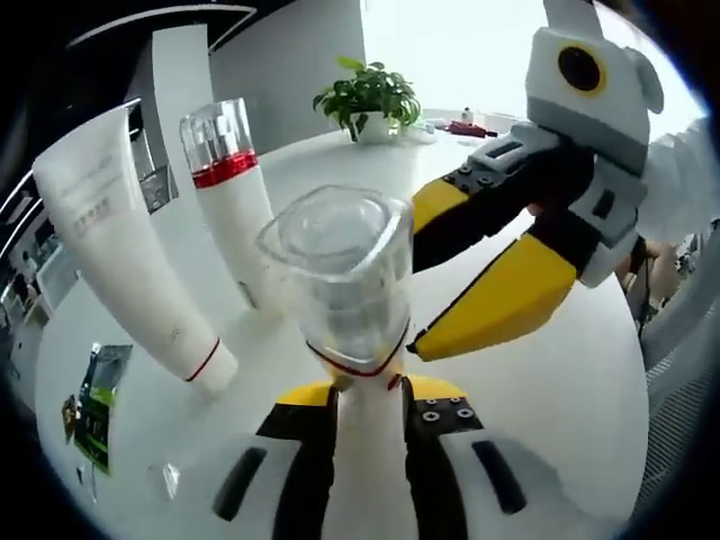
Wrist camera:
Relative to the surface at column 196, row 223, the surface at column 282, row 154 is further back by 17.9 inches.
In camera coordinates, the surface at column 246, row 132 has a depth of 4.7 inches.
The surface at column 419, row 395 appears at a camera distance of 3.4 inches.
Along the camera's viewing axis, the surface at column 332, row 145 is 33.4 inches out.
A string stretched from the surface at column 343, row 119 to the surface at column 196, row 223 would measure 23.6 inches.
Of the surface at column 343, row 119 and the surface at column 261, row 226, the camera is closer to the surface at column 261, row 226.
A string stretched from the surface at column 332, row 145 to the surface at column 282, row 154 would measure 8.0 inches.
